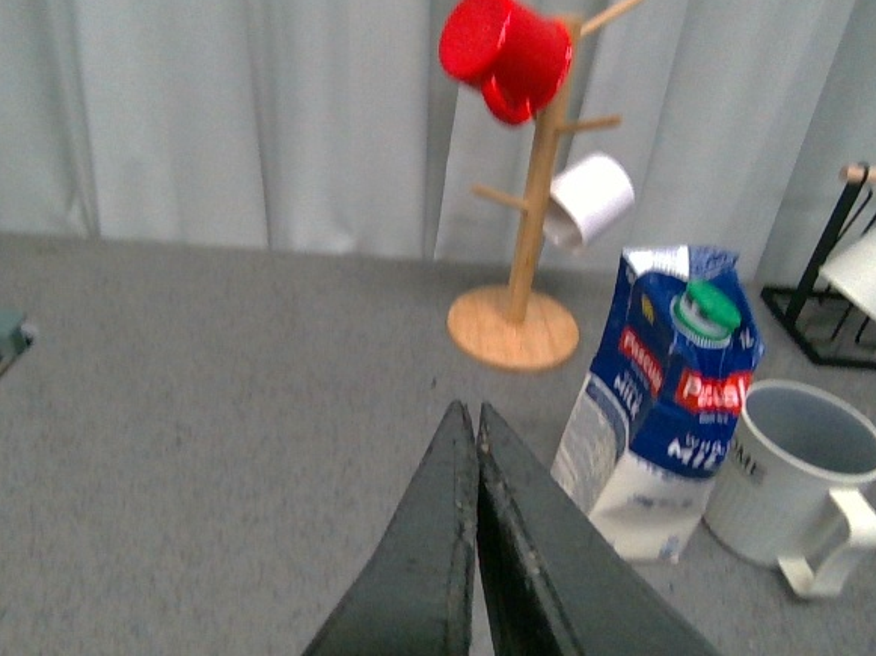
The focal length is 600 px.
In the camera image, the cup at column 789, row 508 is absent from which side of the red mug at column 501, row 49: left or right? Left
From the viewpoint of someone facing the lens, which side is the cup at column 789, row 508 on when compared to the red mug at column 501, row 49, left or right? Left
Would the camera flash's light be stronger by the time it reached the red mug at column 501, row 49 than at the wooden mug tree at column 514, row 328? Yes
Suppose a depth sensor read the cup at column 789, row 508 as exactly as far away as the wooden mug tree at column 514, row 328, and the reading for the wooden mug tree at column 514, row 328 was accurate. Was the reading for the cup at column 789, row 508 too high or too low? Too high
